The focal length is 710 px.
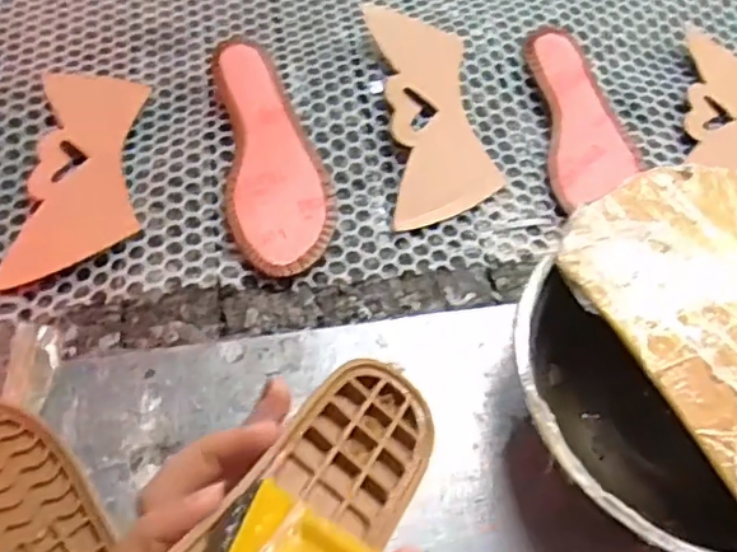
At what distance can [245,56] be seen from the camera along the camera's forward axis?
1.926 feet

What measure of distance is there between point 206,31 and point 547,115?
0.321 metres

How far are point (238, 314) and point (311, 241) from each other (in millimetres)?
75

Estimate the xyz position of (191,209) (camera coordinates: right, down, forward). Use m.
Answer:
(-0.131, -0.050, 0.532)

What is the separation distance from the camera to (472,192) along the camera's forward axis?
22.49 inches

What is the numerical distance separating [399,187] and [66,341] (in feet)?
0.875

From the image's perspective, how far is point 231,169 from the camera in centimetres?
54.7

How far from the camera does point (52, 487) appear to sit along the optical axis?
368 mm

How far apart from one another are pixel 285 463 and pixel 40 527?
17.1 centimetres

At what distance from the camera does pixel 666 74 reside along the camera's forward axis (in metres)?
0.662

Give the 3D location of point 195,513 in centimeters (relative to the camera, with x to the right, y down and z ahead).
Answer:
(-5.5, 7.6, 22.8)

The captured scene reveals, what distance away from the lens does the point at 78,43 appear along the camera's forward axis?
25.26 inches

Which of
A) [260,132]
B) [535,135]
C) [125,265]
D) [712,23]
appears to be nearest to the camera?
[125,265]

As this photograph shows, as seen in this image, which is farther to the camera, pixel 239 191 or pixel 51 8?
pixel 51 8

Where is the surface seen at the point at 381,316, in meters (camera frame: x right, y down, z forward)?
(0.009, 0.028, 0.504)

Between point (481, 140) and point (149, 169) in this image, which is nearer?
point (149, 169)

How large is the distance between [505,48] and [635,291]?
0.329 metres

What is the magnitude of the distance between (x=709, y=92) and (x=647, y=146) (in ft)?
0.310

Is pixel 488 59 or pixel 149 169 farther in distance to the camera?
pixel 488 59

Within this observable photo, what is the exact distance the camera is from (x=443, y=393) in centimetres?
45.1

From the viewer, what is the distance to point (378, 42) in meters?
0.624

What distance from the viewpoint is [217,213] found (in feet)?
1.754

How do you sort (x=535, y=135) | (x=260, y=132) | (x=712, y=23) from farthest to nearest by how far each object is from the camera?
(x=712, y=23), (x=535, y=135), (x=260, y=132)
